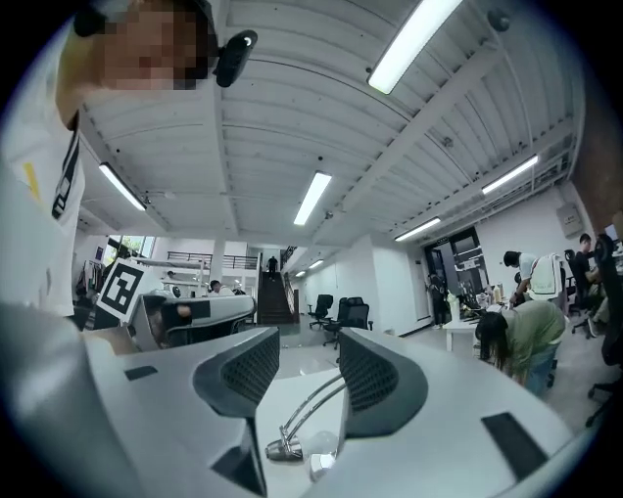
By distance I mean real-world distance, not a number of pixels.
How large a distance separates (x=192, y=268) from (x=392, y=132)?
14.276 ft

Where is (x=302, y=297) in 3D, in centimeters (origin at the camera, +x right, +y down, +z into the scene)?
(-30.1, 158.4, 463.2)

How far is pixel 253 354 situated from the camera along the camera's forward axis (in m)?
0.07

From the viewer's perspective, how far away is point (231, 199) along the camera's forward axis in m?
2.39

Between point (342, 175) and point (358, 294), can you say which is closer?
point (342, 175)

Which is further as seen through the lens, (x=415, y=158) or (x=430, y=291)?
(x=430, y=291)

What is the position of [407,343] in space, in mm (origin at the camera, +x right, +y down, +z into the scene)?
(53, 52, 65)

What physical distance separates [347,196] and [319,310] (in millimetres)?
3356

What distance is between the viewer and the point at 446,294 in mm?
3430

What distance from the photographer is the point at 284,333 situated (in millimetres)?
3747

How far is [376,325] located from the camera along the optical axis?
3.21m

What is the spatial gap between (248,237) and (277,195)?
160.6 cm

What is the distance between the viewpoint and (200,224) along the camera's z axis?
3.16 m

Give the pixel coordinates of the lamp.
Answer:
[284,450]

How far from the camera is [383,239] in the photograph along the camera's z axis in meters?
3.98

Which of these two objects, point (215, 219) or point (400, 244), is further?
point (400, 244)

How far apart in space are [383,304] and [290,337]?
2.57m

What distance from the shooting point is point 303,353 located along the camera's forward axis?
2.88 meters
